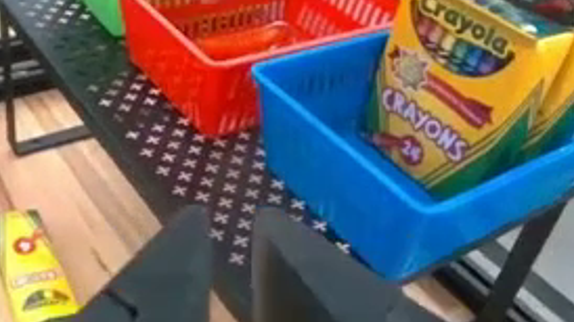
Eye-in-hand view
the blue basket at pixel [434, 208] depth (from camera):
10 inches
spatial distance pixel [518, 44] to the blue basket at pixel [434, 208]:
3 inches
the crayon box at pixel [499, 70] distance to camera:
12 inches
deeper object, pixel [399, 124] vs pixel [158, 249]:
Pixel [399, 124]
